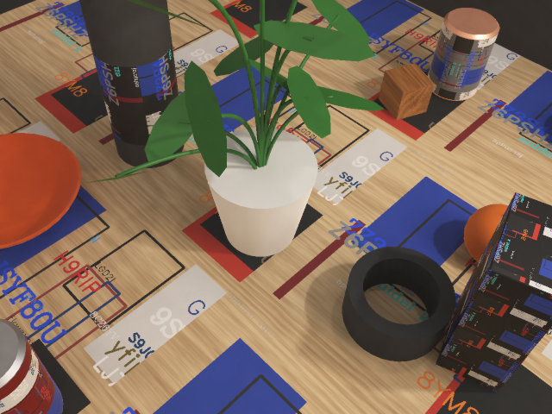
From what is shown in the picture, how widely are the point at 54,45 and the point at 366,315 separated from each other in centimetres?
65.3

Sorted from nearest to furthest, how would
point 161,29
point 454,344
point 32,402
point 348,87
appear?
1. point 32,402
2. point 454,344
3. point 161,29
4. point 348,87

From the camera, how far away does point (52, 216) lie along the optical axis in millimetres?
659

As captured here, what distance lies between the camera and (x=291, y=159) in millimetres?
598

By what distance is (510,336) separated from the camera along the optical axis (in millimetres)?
483

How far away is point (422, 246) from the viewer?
0.662 m

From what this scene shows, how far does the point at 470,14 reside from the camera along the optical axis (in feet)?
2.561

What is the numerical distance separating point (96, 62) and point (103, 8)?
84mm

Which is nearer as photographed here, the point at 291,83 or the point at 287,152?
the point at 291,83

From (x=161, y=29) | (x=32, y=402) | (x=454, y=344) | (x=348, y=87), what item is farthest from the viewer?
(x=348, y=87)

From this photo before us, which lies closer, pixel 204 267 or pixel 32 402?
pixel 32 402

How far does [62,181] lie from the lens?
0.691m

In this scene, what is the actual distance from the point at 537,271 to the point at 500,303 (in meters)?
0.040

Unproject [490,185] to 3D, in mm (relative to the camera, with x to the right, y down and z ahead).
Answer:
(272, -27, 727)

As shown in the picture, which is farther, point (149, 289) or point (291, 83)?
point (149, 289)

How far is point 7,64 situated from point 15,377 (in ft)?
1.912

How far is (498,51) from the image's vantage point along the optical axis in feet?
3.008

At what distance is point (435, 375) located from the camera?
0.562 m

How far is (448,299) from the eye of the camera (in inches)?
22.11

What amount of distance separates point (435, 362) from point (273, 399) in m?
0.166

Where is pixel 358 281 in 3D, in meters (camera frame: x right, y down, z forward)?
(0.082, 0.074, 0.572)

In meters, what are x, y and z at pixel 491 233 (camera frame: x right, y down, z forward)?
(0.226, 0.028, 0.604)

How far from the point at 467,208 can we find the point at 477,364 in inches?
8.92
